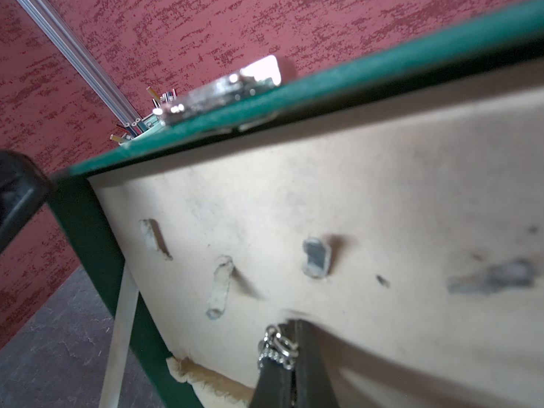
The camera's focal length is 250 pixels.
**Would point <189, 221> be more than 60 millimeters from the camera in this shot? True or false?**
true

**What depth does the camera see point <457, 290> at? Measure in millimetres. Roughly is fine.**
58 millimeters

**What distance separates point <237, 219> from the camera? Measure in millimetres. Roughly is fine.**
91 millimeters

